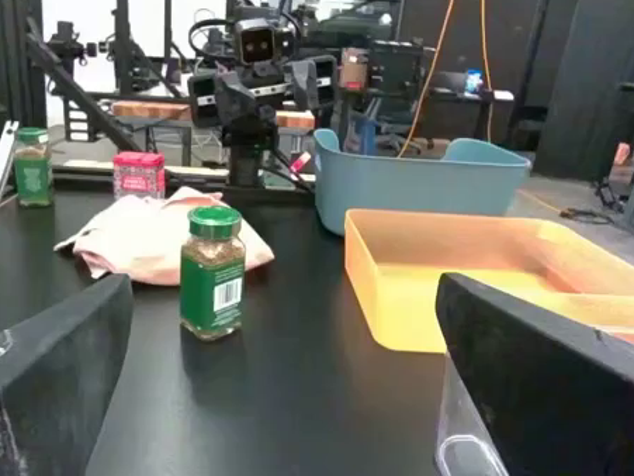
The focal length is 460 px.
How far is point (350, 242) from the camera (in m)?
0.495
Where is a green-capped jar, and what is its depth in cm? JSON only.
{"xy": [212, 269], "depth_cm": 36.8}
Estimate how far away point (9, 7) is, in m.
0.669
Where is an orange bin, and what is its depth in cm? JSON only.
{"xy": [527, 257], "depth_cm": 54.2}
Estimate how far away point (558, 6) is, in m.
3.780
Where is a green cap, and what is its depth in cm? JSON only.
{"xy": [215, 221], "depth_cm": 35.8}
